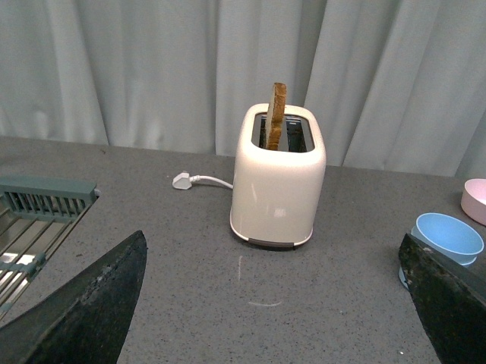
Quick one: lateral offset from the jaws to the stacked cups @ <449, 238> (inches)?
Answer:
11.2 in to the right
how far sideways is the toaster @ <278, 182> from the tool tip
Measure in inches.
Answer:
1.5 in to the right
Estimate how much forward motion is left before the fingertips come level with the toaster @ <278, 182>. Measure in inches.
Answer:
10.9 in
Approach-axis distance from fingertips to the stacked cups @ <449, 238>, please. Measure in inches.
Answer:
10.0 in
